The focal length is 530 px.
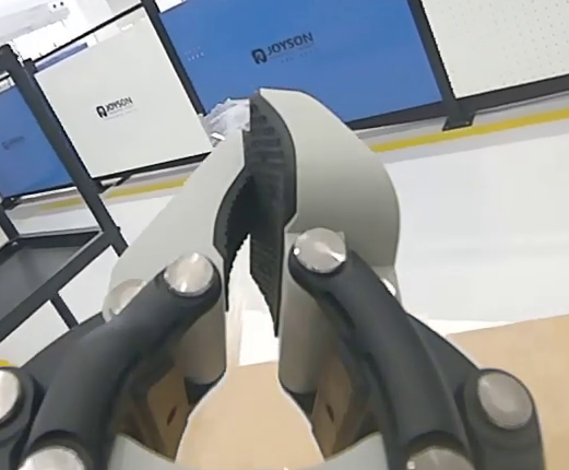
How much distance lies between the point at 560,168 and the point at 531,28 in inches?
24.35

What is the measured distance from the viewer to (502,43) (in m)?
2.125

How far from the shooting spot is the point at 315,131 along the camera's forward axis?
0.103 metres

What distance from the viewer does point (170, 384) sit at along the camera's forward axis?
87 mm

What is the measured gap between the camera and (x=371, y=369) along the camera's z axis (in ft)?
0.254

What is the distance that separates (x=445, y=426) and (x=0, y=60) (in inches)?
34.11

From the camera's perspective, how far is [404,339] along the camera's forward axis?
0.079 m

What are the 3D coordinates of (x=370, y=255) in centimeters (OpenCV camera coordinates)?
(1.5, 0.5, 10.3)

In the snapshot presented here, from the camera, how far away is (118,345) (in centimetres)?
7.9

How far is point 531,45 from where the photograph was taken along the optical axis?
2081mm

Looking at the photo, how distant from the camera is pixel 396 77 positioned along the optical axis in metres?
2.350

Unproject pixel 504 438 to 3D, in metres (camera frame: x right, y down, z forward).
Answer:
(0.026, 0.025, 0.073)

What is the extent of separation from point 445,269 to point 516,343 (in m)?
1.446

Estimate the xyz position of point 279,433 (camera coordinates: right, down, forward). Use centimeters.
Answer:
(-0.5, 11.0, 33.0)

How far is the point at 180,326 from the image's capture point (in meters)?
0.083

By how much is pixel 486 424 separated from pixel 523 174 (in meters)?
2.028
